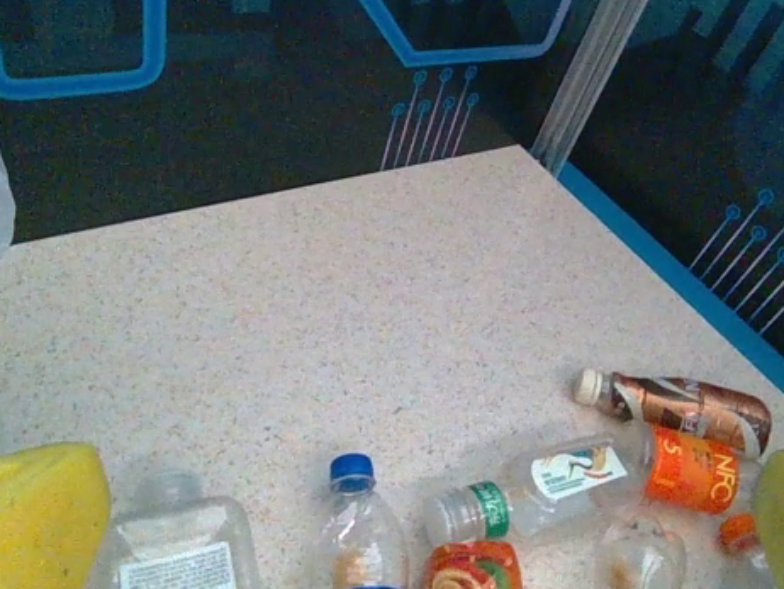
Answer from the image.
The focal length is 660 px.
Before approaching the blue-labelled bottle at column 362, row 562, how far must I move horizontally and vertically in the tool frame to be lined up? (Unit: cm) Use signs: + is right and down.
[-4.0, 28.4]
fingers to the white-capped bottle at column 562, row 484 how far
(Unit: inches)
16.3
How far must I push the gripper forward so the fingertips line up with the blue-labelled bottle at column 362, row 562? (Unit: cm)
19.8
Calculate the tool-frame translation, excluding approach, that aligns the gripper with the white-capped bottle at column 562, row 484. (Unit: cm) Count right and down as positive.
[9.5, 29.7]
